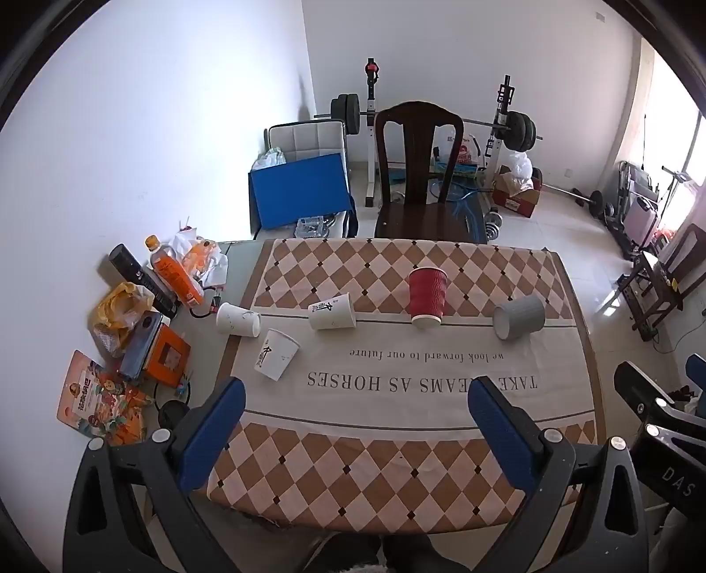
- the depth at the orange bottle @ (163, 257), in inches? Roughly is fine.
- The camera is 19 inches from the orange bottle @ (163, 257).
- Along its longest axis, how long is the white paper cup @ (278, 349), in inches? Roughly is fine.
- 3 inches.
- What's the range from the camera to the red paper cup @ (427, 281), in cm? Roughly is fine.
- Its depth is about 55 centimetres.
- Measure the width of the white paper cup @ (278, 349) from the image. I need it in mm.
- 61 millimetres, roughly.
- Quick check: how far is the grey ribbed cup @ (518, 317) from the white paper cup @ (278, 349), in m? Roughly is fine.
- roughly 0.48 metres
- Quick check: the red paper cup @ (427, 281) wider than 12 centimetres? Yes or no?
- No.
